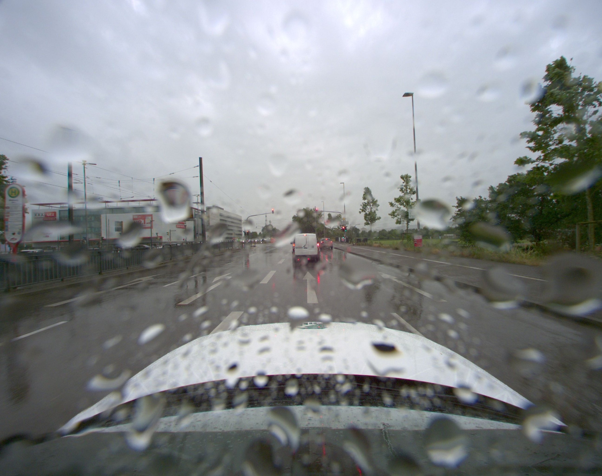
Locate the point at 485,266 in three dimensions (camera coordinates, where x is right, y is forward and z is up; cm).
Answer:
(717, 897, -116)

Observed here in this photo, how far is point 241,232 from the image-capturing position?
3198cm

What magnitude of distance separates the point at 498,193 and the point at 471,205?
4.58 metres

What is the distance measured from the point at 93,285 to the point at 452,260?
15.0 m

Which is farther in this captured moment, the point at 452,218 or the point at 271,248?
the point at 271,248

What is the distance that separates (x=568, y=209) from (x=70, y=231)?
55.5 m

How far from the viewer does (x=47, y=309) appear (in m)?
7.17

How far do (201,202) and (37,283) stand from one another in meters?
13.9

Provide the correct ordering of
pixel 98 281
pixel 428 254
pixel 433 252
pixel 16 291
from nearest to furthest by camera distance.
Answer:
pixel 16 291
pixel 98 281
pixel 428 254
pixel 433 252

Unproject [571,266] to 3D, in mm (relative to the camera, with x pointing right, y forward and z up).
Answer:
(8689, 7353, -970)

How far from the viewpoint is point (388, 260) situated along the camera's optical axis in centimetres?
1280

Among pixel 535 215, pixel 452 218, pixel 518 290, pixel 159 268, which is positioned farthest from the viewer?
pixel 452 218

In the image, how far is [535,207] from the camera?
38029mm

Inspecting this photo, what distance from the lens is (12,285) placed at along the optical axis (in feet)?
20.8

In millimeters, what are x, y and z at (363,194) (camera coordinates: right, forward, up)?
(8675, 33733, 6180)

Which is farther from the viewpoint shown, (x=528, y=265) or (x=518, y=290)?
(x=528, y=265)

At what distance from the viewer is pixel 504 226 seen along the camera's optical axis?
38.4m

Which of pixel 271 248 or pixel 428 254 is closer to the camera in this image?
pixel 428 254

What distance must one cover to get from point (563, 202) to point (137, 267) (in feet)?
140

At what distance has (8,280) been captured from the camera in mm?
6309

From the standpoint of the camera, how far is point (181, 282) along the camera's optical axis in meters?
7.98

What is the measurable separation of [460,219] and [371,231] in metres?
23.1

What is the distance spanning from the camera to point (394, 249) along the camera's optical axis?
20591mm
